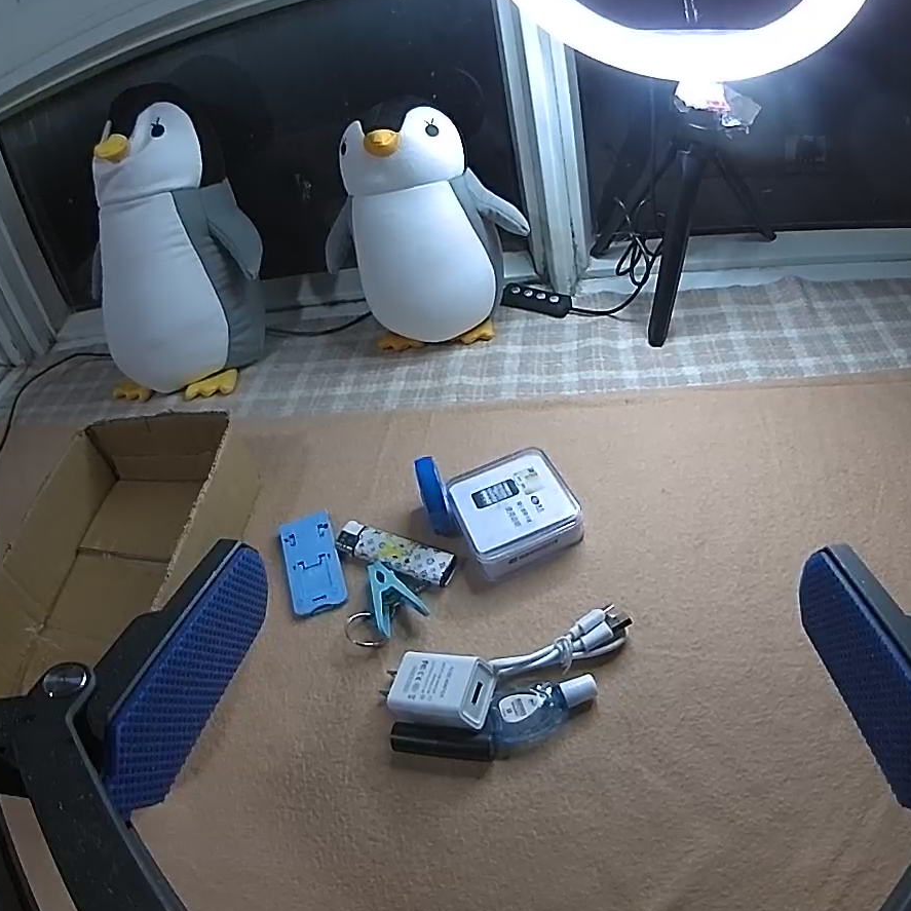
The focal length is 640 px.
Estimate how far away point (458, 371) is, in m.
0.535
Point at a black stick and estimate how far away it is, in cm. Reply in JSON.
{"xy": [440, 742], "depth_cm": 27.2}
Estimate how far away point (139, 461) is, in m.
0.451
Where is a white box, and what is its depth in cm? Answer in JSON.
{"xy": [516, 510], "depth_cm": 37.5}
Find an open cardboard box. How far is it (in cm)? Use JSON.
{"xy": [119, 534], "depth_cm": 41.1}
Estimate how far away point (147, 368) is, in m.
0.534
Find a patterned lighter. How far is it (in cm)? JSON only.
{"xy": [399, 552], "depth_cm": 37.7}
